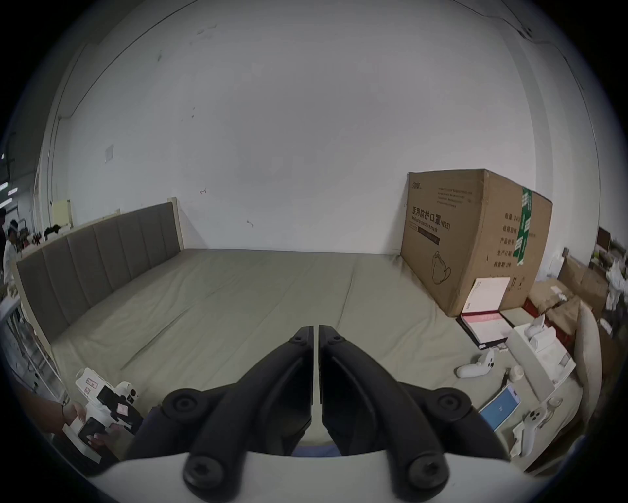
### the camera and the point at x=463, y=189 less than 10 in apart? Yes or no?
no

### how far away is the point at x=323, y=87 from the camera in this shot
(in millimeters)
The depth is 775 mm.

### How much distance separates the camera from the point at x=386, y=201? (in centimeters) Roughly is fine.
The depth is 99 cm.

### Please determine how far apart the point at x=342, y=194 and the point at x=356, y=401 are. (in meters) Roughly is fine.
It's about 1.02 m.

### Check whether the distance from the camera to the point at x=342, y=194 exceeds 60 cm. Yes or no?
yes

